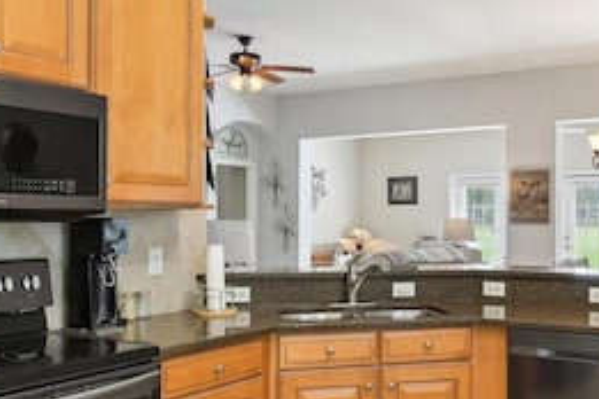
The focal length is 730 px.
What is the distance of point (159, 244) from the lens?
3139 mm

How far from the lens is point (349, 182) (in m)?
12.1

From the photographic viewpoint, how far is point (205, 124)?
3062 millimetres

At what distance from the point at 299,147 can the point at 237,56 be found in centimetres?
336

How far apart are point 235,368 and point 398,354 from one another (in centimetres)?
66

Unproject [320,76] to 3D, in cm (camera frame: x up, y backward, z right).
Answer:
(135, -814, 26)

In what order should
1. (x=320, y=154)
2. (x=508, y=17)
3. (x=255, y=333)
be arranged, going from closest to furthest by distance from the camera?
(x=255, y=333) → (x=508, y=17) → (x=320, y=154)

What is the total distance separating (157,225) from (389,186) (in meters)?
9.08

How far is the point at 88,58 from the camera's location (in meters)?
2.54

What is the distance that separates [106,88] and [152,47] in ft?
0.88

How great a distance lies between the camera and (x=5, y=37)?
2.31m

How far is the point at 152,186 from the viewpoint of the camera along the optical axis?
2.77 metres

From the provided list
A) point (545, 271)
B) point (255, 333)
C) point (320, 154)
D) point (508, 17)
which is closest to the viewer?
point (255, 333)

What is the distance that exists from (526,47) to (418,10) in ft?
4.85

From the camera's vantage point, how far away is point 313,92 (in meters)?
8.83

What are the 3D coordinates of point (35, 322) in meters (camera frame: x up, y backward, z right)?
(-0.42, -2.63, -0.87)

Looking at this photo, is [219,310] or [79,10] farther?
[219,310]

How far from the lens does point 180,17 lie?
2.86 meters

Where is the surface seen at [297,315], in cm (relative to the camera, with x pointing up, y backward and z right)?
(-50, -319, 0)

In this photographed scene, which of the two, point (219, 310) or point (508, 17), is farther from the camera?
point (508, 17)

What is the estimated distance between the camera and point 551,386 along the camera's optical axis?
275cm

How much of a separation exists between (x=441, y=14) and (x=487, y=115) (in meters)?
2.24
